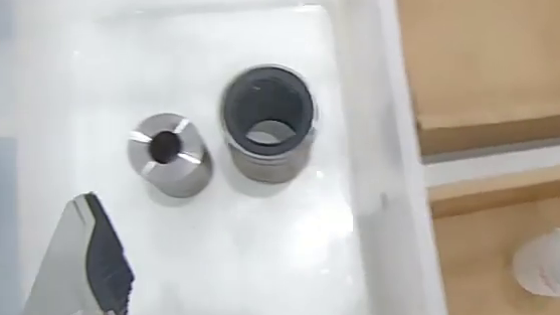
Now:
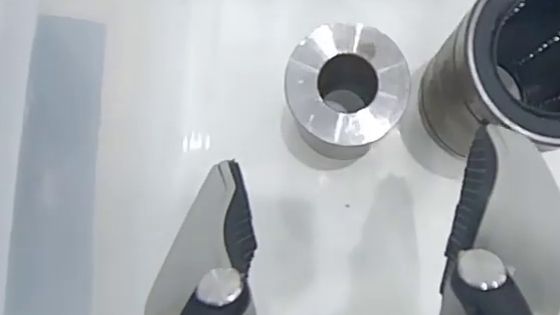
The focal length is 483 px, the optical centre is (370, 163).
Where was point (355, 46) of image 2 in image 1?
[168, 126]
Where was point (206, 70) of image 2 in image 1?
[87, 156]
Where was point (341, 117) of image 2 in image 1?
[163, 166]
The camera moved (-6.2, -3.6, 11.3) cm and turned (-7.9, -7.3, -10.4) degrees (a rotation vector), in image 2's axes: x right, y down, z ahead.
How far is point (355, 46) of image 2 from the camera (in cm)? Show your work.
Match in image 1: (168, 126)
Lens distortion: small
Corrected for the turn = (168, 126) rotated by (7.9, 7.3, 10.4) degrees = (248, 31)
Parallax in x = 248 - 355 = -107 px
Pixels from centre = 248 - 370 = -122 px
Depth = (focal length * move right - pixels from centre * move ahead) / parallax = (483 * (-6.2) - (-122) * 11.3) / (-107) = (-2994.6 - (-1378.6)) / (-107) = -1616 / (-107) = 15.1 cm
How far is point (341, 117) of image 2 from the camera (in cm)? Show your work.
Match in image 1: (163, 166)
Lens distortion: small
Corrected for the turn = (163, 166) rotated by (7.9, 7.3, 10.4) degrees = (239, 70)
Parallax in x = 239 - 341 = -102 px
Pixels from centre = 239 - 370 = -131 px
Depth = (focal length * move right - pixels from centre * move ahead) / parallax = (483 * (-6.2) - (-131) * 11.3) / (-102) = (-2994.6 - (-1480.3)) / (-102) = -1514.3 / (-102) = 14.8 cm
